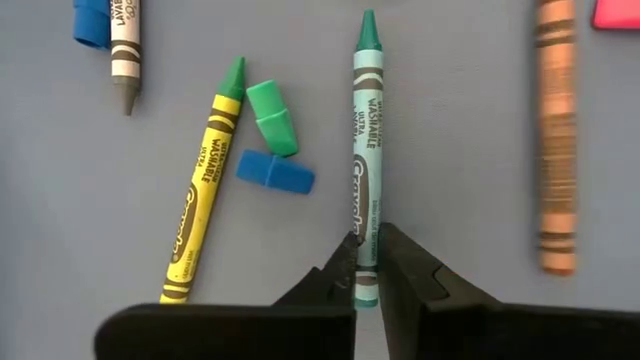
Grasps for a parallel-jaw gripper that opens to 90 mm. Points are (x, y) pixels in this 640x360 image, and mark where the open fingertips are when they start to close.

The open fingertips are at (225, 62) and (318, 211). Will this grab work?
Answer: No

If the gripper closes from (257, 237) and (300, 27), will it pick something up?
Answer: Yes

